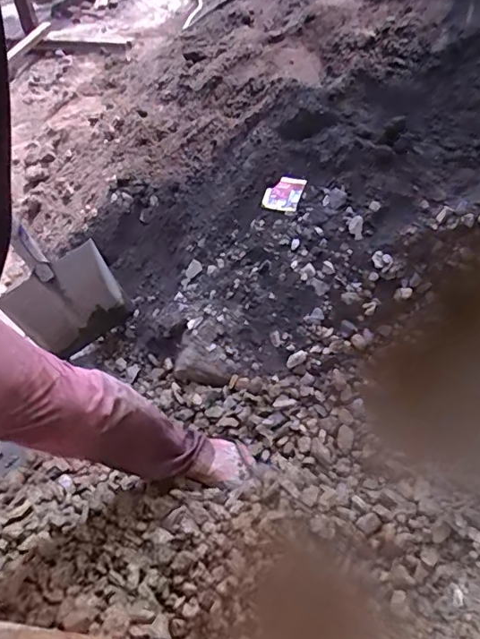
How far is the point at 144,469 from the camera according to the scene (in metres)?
0.882

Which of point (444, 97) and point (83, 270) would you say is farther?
point (444, 97)

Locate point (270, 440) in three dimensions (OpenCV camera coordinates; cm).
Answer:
(6.1, 24.0, 101.7)

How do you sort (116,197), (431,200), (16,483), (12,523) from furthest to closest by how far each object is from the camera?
(116,197), (431,200), (16,483), (12,523)

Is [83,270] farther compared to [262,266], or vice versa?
[262,266]

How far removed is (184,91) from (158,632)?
1.449 m

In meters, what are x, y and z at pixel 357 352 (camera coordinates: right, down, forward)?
(0.248, 0.068, 1.086)

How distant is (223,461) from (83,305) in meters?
0.465

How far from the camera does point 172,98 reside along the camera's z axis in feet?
5.243

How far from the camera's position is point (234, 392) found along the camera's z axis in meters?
1.095

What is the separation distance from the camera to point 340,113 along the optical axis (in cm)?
129.3

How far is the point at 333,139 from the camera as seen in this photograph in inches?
49.45

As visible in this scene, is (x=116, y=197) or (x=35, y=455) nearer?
(x=35, y=455)

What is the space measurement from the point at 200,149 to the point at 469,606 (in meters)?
1.210

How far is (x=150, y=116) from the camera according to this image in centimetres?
158.8

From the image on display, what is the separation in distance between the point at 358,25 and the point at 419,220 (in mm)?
719

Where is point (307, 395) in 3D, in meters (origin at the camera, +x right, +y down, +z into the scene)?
(0.139, 0.155, 1.058)

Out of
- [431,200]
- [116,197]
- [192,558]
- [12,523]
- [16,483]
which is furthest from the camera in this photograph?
[116,197]

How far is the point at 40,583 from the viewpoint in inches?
27.47

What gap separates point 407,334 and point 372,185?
13.92 inches

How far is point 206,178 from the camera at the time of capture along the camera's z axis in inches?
54.16

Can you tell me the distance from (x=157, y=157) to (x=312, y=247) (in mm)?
579

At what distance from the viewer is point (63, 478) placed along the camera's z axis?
40.38 inches
